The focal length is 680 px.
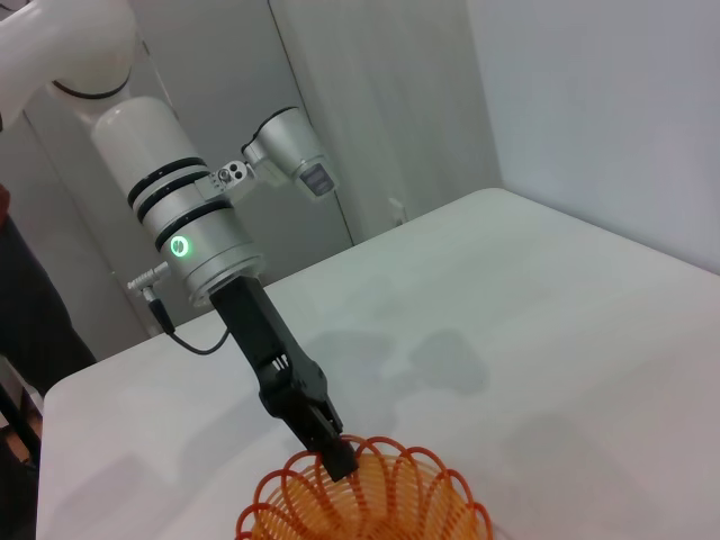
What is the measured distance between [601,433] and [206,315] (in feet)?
1.602

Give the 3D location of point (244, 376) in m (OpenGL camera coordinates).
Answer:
(-0.122, -0.103, -0.677)

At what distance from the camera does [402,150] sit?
1.494 m

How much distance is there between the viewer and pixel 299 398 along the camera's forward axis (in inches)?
16.18

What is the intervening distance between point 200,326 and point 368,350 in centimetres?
23.9

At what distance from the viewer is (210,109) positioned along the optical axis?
1890 mm

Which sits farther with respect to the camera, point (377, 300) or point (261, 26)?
point (261, 26)

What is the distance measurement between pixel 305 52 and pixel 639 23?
131.2 centimetres

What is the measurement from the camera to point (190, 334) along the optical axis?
78.6cm

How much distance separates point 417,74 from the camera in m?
1.266

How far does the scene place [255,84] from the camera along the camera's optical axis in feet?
6.217

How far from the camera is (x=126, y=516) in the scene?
54.6 cm

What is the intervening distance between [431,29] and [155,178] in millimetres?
832

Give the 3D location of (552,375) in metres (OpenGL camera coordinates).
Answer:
(0.152, -0.084, -0.560)

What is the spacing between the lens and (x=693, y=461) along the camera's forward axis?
450mm

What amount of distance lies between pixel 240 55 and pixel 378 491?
1626 millimetres

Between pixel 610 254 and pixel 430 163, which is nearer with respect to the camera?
pixel 610 254

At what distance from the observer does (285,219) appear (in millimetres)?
2095

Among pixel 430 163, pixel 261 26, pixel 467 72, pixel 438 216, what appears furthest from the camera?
pixel 261 26

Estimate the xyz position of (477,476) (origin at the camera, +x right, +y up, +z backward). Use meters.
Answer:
(0.078, -0.145, -0.486)

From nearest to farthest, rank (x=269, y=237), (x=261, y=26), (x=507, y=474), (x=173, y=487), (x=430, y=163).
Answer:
(x=507, y=474), (x=173, y=487), (x=430, y=163), (x=261, y=26), (x=269, y=237)

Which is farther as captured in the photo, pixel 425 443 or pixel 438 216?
pixel 438 216

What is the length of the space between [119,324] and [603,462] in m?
1.812
